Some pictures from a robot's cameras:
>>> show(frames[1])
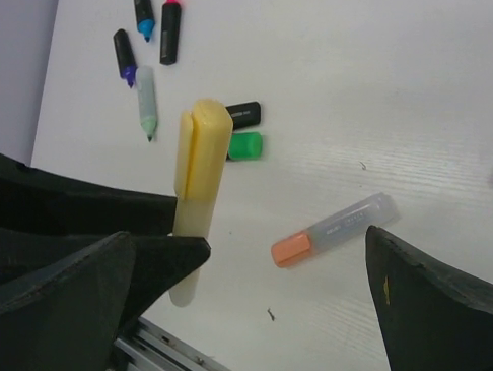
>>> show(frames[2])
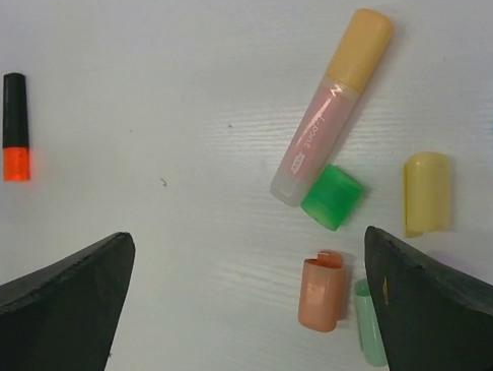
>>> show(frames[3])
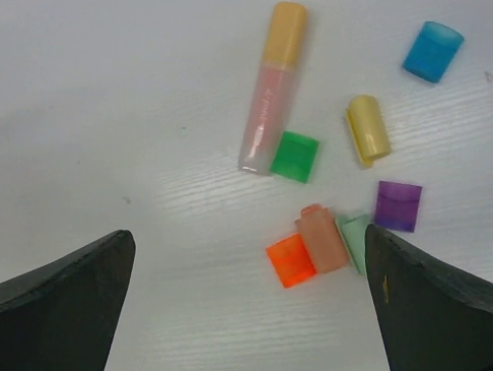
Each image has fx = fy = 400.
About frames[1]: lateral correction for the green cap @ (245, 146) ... left
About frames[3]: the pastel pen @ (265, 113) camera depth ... 27.1 centimeters
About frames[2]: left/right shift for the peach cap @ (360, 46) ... right: 5.8 centimeters
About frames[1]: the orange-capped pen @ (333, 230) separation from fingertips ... 19.6 centimeters
